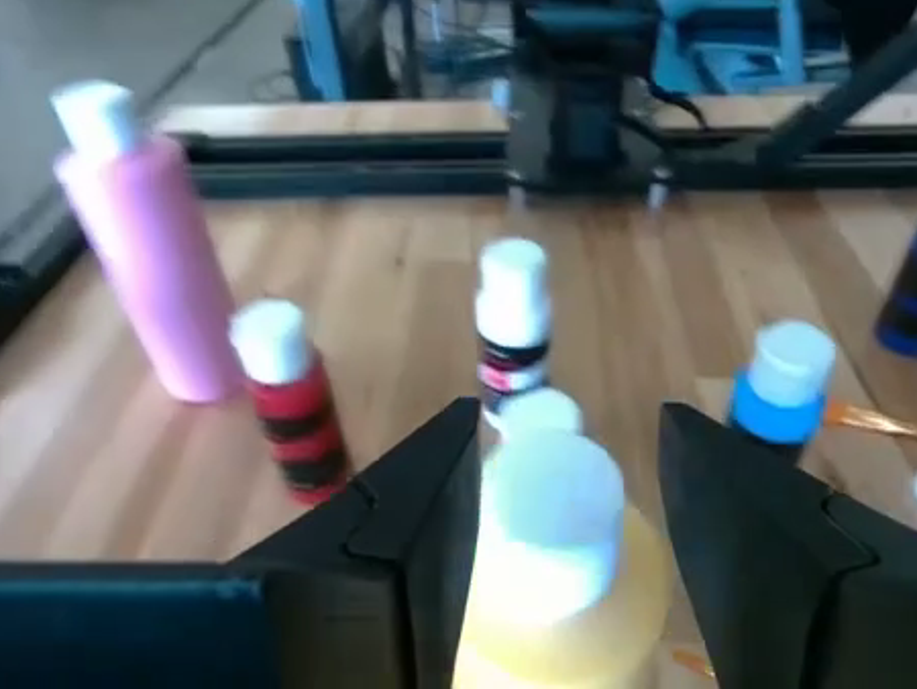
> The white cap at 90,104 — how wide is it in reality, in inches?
1.1 inches
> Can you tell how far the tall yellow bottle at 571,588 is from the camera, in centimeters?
11.8 centimeters
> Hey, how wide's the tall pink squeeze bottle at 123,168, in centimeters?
4.9 centimeters
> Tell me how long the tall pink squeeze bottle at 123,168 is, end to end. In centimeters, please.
16.6 centimeters
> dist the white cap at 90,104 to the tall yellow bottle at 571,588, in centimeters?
27.3 centimeters
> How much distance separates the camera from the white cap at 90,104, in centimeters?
26.6 centimeters
